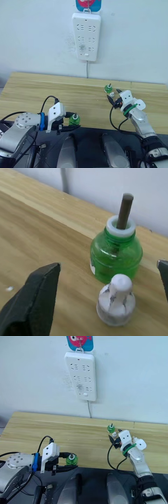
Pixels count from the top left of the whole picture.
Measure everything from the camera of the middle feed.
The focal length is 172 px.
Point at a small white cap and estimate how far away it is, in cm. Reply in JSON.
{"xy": [116, 301], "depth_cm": 11.3}
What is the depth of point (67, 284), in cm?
15.1
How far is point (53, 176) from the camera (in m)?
0.275
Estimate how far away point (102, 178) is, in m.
0.230
